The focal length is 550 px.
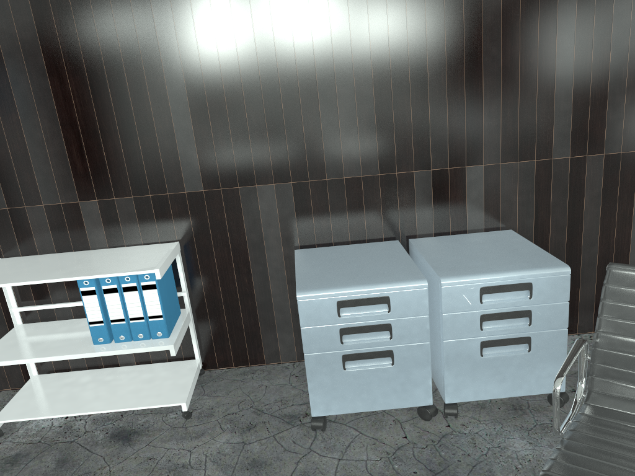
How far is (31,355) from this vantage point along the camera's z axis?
2.19 meters

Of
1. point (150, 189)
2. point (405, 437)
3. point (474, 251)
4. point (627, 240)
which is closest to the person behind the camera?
point (405, 437)

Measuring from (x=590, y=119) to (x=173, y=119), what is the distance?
1785 millimetres

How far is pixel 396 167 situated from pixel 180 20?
1.07m

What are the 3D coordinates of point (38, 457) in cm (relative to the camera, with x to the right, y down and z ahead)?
(-108, 85, 213)

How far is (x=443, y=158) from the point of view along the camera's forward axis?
2396 millimetres

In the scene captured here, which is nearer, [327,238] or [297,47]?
[297,47]

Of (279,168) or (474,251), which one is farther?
(279,168)

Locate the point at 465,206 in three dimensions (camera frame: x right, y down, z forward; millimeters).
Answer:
(663, -140, 2466)

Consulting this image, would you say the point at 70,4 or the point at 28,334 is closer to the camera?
the point at 70,4

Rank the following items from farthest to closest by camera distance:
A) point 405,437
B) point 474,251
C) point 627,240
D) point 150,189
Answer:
point 627,240 > point 150,189 > point 474,251 > point 405,437

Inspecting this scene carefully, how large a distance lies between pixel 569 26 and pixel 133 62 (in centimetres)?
179

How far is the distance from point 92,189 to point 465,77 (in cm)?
165

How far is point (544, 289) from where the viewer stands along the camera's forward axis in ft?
6.48

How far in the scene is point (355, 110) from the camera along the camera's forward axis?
2.32 metres

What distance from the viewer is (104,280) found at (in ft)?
7.02

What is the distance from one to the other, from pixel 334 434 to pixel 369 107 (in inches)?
52.4

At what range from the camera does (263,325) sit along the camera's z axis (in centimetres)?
261

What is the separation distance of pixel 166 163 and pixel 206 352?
93 cm

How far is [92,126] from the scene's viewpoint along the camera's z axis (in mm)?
2285

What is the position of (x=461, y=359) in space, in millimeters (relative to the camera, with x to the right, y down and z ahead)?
(540, 456, 2060)

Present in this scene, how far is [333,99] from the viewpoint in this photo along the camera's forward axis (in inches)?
90.8

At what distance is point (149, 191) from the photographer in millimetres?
2375
